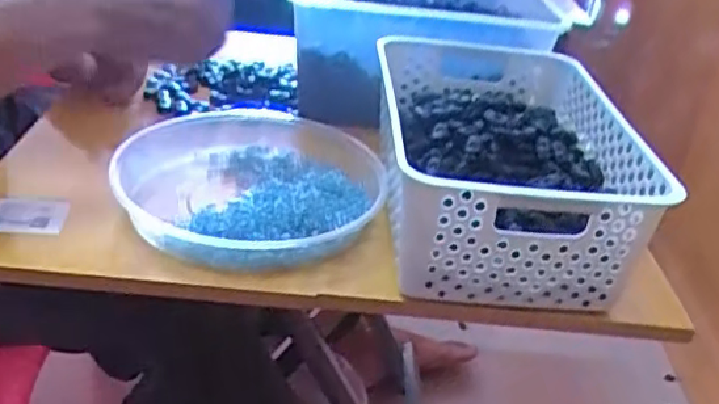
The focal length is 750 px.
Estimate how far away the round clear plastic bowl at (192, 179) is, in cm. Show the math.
Edge pixels: (109, 185), (386, 185)
Real size ≈ 24.9 cm
Size in the image = 386 − 109 = 277 px
Distance from the camera = focal length × real size / size in the image = 750 × 24.9 / 277 = 67.4 cm
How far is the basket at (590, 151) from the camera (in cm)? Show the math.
Edge pixels: (389, 189), (687, 190)
Real size ≈ 26.0 cm
Size in the image = √((687 − 389)² + (190 − 189)²) = 298 px
Distance from the camera = focal length × real size / size in the image = 750 × 26.0 / 298 = 65.4 cm
